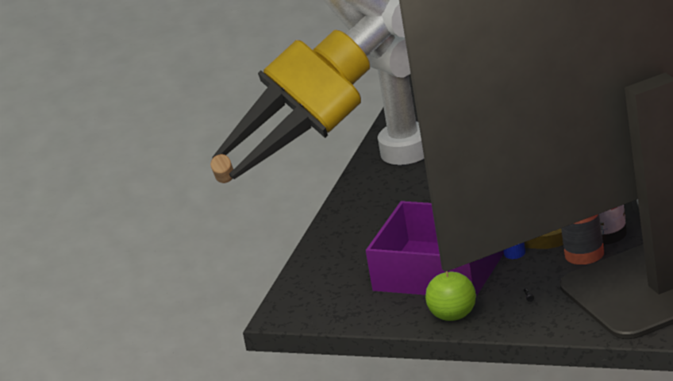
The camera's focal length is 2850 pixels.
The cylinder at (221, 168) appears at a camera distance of 11.8 ft.
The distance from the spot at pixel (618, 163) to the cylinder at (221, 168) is 1.8 ft.
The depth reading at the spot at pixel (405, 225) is 11.8 ft.
